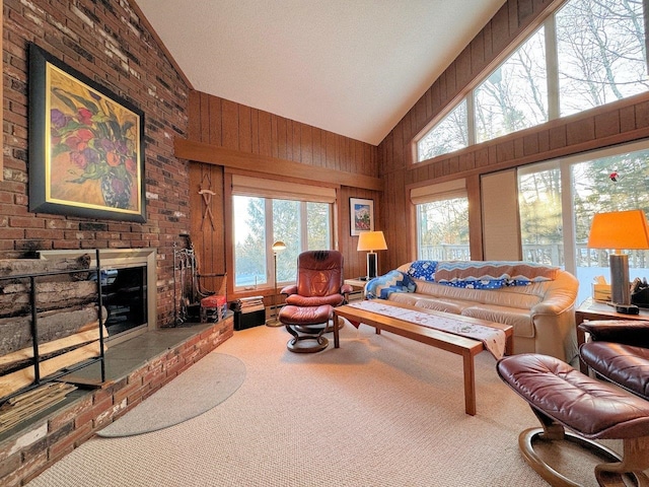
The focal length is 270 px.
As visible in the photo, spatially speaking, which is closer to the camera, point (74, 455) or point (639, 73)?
point (74, 455)

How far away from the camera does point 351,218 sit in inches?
200

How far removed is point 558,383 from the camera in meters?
1.31

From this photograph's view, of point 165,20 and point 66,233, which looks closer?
point 66,233

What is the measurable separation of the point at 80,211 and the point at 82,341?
3.30 feet

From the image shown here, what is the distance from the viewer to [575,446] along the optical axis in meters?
1.43

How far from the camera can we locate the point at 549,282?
284 cm

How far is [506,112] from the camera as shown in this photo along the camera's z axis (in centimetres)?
380

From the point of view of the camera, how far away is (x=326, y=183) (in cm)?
470

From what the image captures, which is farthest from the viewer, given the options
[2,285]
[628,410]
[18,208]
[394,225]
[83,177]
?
[394,225]

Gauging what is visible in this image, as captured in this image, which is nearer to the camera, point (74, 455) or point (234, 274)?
point (74, 455)

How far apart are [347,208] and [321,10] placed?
2.84 metres

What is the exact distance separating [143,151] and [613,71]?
16.7 feet

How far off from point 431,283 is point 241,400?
2.85 m

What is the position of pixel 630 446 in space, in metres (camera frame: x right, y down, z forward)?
(1.21, 0.81, 1.08)

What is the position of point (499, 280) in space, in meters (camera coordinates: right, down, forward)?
(2.02, 0.43, 3.14)

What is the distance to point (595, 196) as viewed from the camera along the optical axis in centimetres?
308

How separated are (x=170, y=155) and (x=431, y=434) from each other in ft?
11.8

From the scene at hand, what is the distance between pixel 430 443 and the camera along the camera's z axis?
150 cm

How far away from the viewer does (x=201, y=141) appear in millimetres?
3531

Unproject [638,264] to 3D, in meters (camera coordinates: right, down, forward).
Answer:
(3.27, 0.22, 2.83)

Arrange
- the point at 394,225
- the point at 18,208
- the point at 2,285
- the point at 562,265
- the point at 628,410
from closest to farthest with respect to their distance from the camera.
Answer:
the point at 628,410, the point at 2,285, the point at 18,208, the point at 562,265, the point at 394,225

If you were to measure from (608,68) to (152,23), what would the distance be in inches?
195
